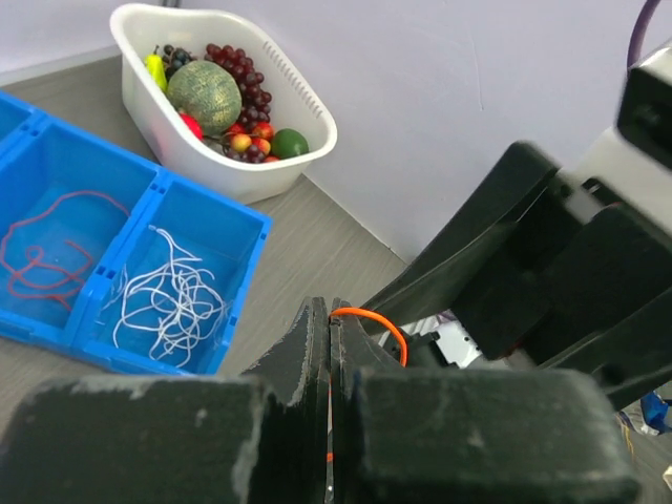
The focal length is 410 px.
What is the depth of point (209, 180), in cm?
59.3
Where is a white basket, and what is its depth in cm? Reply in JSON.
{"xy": [141, 26], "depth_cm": 64.7}
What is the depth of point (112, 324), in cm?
50.9
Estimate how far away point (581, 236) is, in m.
0.170
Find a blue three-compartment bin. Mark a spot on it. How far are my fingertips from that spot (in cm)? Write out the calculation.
Where the fingertips would meet: pixel (327, 304), depth ≈ 14.9 cm
Blue three-compartment bin: pixel (85, 205), depth ≈ 57.2 cm
Forward = object depth − fingertip depth = 57.2 − 14.9 = 42.3 cm
Right of the fingertips ≈ -34.9 cm
Down from the fingertips ≈ -8.7 cm
Straight-line distance = √(forward² + right² + down²) = √(42.3² + (-34.9)² + (-8.7)²) = 55.5 cm
